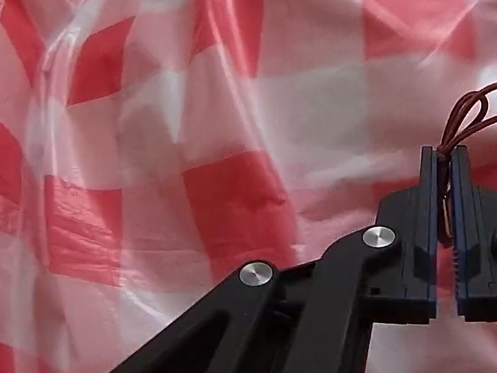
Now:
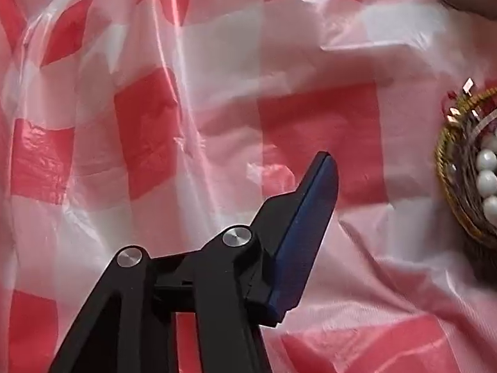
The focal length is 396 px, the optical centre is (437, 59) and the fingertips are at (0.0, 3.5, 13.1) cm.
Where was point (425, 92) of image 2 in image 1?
out of view
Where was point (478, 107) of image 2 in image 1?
out of view
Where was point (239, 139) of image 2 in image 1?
[351, 225]
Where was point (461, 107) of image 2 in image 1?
out of view
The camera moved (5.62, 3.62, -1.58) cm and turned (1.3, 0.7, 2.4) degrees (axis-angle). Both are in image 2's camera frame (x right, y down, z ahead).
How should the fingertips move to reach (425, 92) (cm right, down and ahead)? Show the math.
In image 1: out of view, so can't triangulate
Estimated depth: about 17.4 cm
Right of the camera = (x - centre x) * depth / focal length = (425 - 437) * 17.4 / 396 = -0.5 cm
Down from the camera = (y - centre y) * depth / focal length = (92 - 59) * 17.4 / 396 = 1.4 cm
From the fingertips = (right, down, depth) - fingertips = (-0.5, 1.4, 17.4) - (0.0, 3.5, 13.1) = (-0.5, -2.1, 4.3) cm
Would the fingertips close on that exact spot? no
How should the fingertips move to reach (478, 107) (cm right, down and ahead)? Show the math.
In image 1: out of view, so can't triangulate
Estimated depth: about 15.5 cm
Right of the camera = (x - centre x) * depth / focal length = (478 - 437) * 15.5 / 396 = 1.6 cm
Down from the camera = (y - centre y) * depth / focal length = (107 - 59) * 15.5 / 396 = 1.9 cm
From the fingertips = (right, down, depth) - fingertips = (1.6, 1.9, 15.5) - (0.0, 3.5, 13.1) = (1.6, -1.6, 2.4) cm
Would the fingertips close on that exact spot? no
